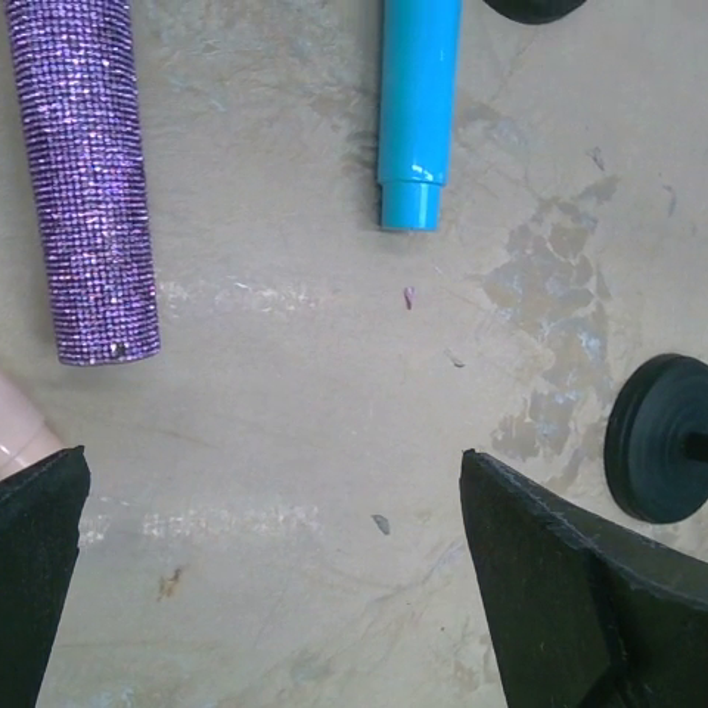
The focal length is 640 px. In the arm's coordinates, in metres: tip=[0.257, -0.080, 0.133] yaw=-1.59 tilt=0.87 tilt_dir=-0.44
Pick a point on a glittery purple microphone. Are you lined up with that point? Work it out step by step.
Glittery purple microphone: pixel (70, 33)
Where the gripper would land if lowered straight down: (151, 399)
Gap right in the image ≈ -0.034 m
Gap up in the image ≈ 0.122 m
Image right, in the arm's axes = (cos(yaw), sin(yaw)) = (cos(-1.59), sin(-1.59)) = (-0.019, -1.000)
Image up, in the arm's axes = (-sin(yaw), cos(yaw)) = (1.000, -0.019)
Move = gap right * image right + gap up * image up = -0.034 * (-0.019, -1.000) + 0.122 * (1.000, -0.019) = (0.123, 0.032) m
Goal = tip + move = (0.257, -0.080) + (0.123, 0.032) = (0.380, -0.048) m
Length of the move = sqrt(0.123^2 + 0.032^2) = 0.127 m
Lined up (within 0.02 m)? 0.127 >= 0.02, so no
